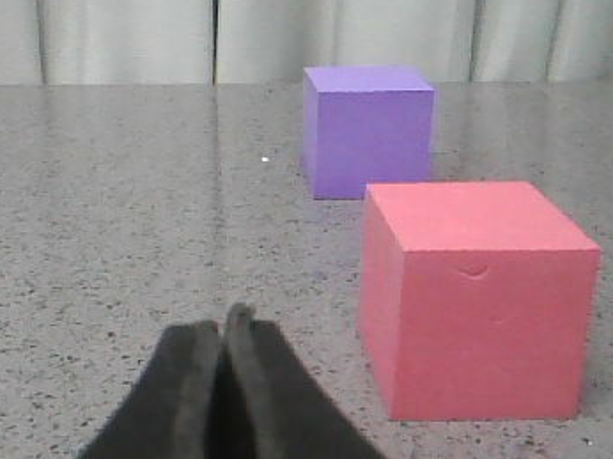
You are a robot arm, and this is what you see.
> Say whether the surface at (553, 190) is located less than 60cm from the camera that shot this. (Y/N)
Y.
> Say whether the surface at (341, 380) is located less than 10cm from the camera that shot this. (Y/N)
N.
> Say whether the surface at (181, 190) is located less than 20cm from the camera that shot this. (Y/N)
N.
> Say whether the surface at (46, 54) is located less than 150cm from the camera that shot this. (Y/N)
Y.
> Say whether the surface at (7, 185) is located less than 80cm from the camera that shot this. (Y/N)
Y.
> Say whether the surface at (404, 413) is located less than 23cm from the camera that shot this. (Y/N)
N.
